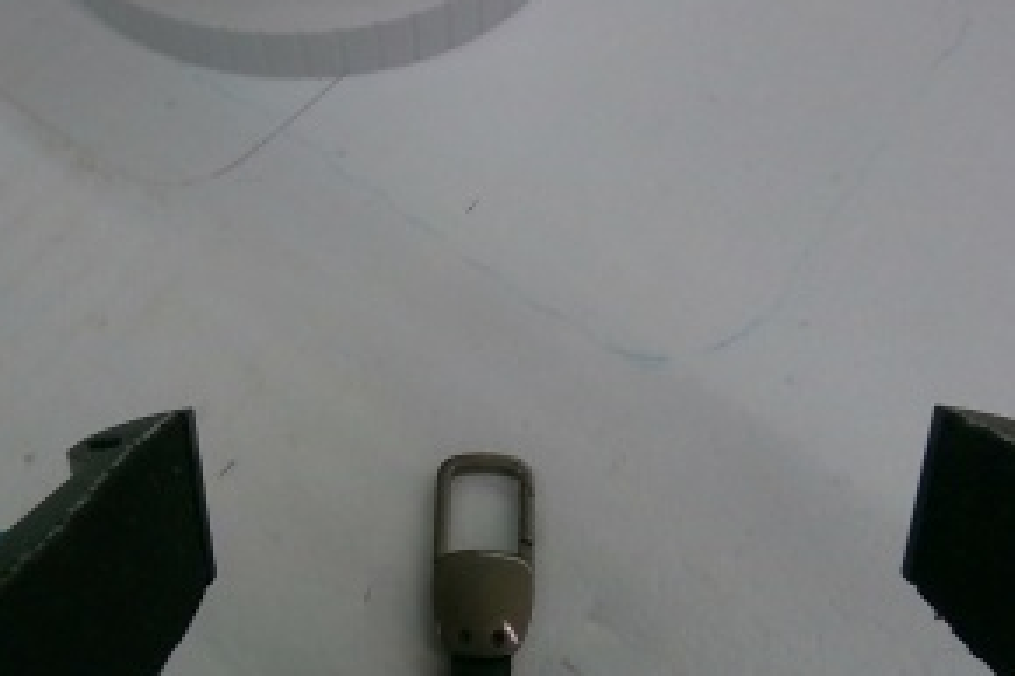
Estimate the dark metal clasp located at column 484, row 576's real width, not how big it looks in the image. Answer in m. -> 0.020
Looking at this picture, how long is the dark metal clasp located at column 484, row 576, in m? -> 0.042
